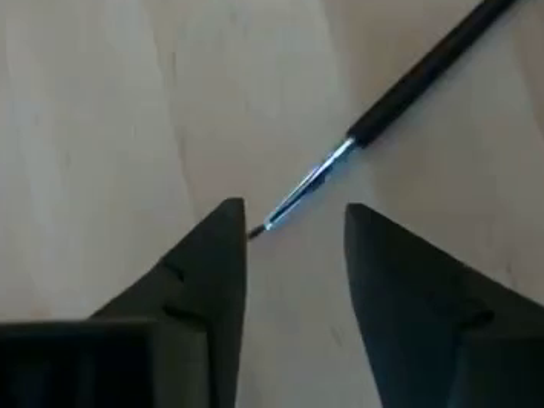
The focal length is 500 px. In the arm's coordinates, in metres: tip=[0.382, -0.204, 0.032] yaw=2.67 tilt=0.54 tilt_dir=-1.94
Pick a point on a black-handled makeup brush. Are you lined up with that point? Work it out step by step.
Black-handled makeup brush: at (460, 39)
Where the gripper would land: (300, 224)
Error right in the picture ≈ 0.043 m
Error up in the picture ≈ 0.046 m
Picture right, in the arm's axes = (cos(yaw), sin(yaw)) = (cos(2.67), sin(2.67)) = (-0.891, 0.454)
Picture up, in the arm's axes = (-sin(yaw), cos(yaw)) = (-0.454, -0.891)
Move = error right × picture right + error up × picture up = 0.043 × (-0.891, 0.454) + 0.046 × (-0.454, -0.891) = (-0.059, -0.021) m
New position = tip + move = (0.382, -0.204) + (-0.059, -0.021) = (0.323, -0.225) m
Distance to move = √((-0.059)² + (-0.021)²) = 0.063 m
Lined up (within 0.02 m)? 0.063 ≥ 0.02, so no
